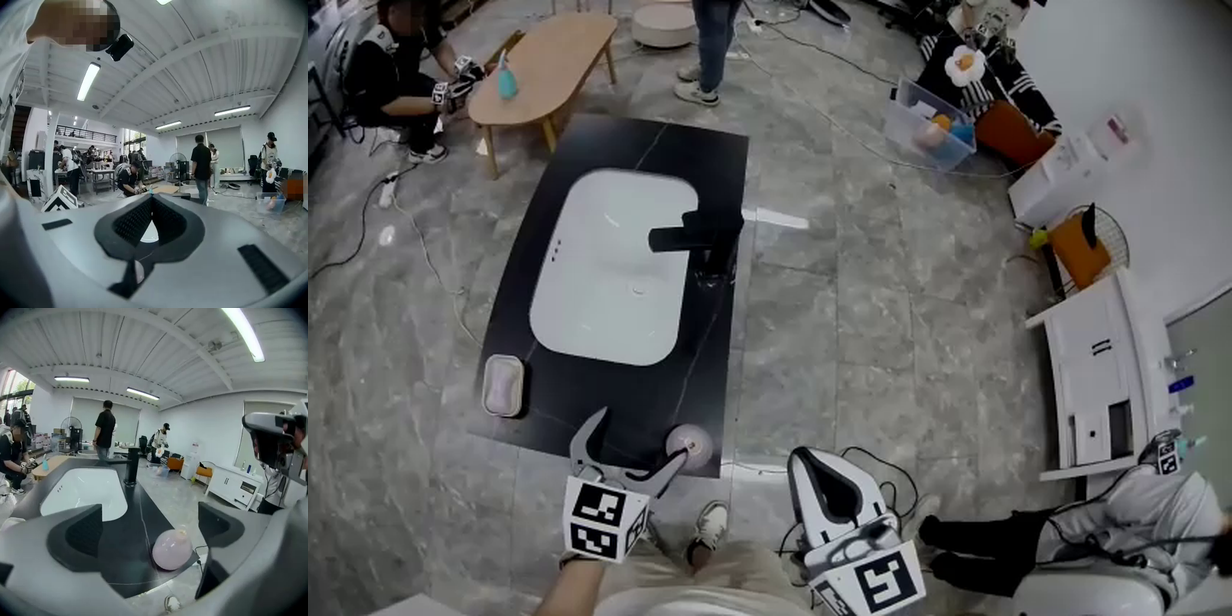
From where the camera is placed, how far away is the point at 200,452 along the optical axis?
2713 millimetres

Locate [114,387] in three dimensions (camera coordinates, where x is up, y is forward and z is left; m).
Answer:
(2.926, 2.739, 1.502)

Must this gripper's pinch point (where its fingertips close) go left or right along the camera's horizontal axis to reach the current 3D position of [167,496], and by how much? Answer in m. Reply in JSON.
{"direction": "right", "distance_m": 0.281}

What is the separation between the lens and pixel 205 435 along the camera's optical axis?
254.7 centimetres

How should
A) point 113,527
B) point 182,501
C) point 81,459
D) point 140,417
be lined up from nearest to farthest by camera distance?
point 113,527 → point 81,459 → point 182,501 → point 140,417

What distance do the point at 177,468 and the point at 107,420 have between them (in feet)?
8.48

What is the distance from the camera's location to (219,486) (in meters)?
1.72

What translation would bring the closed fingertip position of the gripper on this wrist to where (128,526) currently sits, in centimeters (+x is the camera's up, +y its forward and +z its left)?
(-12.5, 10.2, 7.1)

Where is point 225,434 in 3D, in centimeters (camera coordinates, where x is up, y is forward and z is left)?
(71.8, 201.0, -190.8)

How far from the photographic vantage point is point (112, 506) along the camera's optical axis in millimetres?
283

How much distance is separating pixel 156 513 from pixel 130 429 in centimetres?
470.7

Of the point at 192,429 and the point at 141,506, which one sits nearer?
the point at 141,506

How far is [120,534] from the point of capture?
0.18 metres

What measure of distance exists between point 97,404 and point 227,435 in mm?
5046

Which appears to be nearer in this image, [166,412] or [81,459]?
[81,459]

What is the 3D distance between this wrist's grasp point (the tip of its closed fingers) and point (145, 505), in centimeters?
23.6

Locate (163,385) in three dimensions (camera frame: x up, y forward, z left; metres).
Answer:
(2.505, 2.434, -0.328)

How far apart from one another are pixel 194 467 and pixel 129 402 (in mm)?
4054

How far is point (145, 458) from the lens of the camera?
4.47m

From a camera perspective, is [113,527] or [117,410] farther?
[117,410]

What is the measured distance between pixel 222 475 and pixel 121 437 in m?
4.39

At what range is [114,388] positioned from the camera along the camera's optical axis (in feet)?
9.27

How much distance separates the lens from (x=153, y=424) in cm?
472.4

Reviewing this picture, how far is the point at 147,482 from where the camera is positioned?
2.15 m

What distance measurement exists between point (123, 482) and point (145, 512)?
212 millimetres

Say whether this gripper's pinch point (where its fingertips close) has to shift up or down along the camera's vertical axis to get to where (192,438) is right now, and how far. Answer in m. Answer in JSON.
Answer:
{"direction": "up", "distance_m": 0.873}

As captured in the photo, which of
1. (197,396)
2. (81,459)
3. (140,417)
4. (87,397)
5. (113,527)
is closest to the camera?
(113,527)
